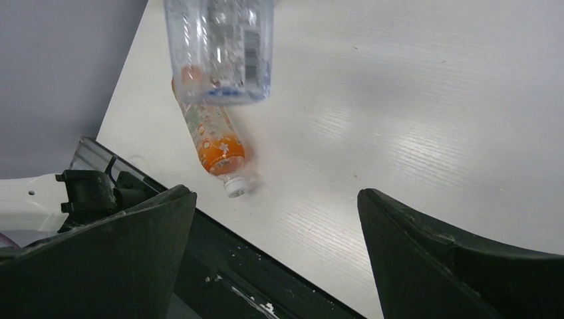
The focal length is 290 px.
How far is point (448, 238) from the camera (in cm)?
8.1
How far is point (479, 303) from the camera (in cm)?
6.1
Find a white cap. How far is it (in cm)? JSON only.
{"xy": [235, 185], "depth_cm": 38.4}
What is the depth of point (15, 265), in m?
0.049
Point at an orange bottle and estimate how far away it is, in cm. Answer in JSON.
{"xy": [220, 149], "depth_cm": 38.5}
